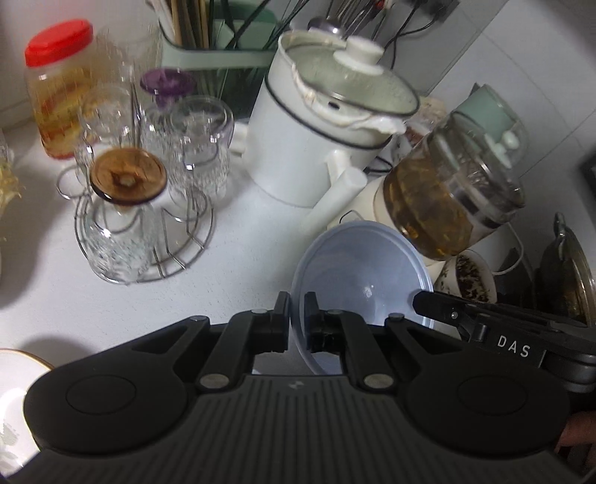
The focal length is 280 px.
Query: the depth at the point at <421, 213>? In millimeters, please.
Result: 320 mm
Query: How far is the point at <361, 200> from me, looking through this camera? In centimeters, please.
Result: 38.7 cm
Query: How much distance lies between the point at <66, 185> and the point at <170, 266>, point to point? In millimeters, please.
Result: 183 mm
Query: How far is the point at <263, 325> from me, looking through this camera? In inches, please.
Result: 4.1 in
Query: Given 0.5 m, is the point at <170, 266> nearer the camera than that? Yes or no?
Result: Yes
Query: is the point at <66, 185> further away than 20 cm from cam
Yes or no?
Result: Yes
